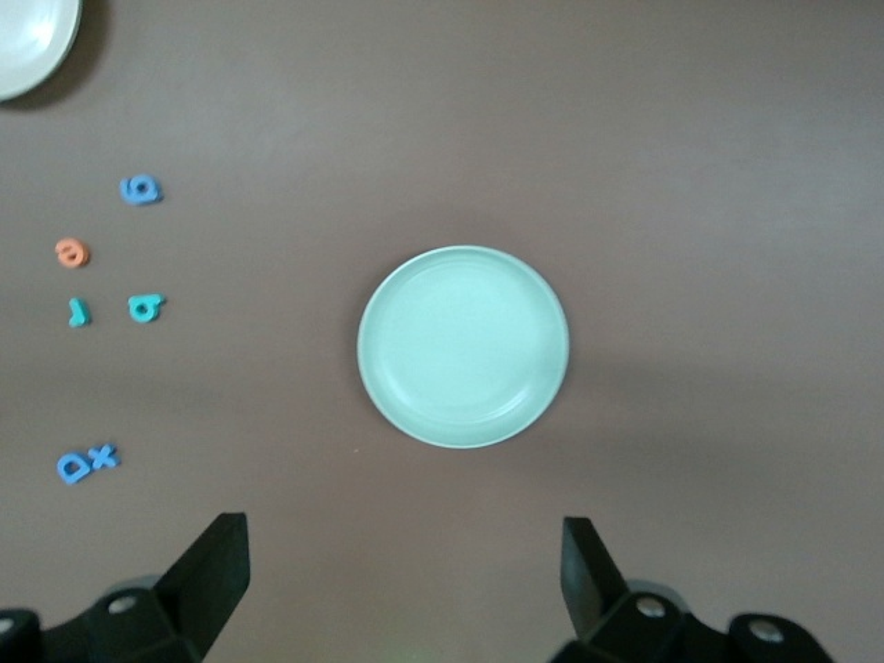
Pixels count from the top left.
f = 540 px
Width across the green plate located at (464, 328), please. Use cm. 20.0 centimeters
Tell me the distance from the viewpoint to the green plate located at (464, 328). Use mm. 525 millimeters
